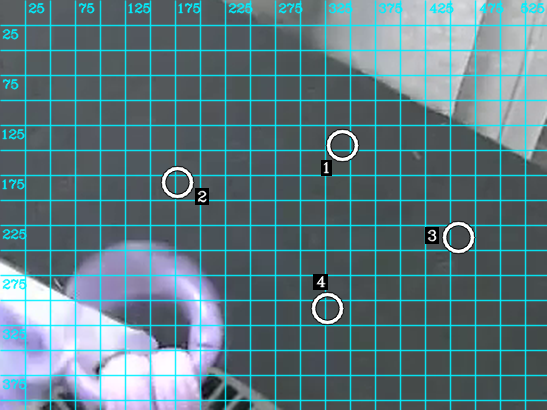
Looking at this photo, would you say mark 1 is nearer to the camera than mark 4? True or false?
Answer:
False
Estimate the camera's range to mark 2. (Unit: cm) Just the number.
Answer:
36
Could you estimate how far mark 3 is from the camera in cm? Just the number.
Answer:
37
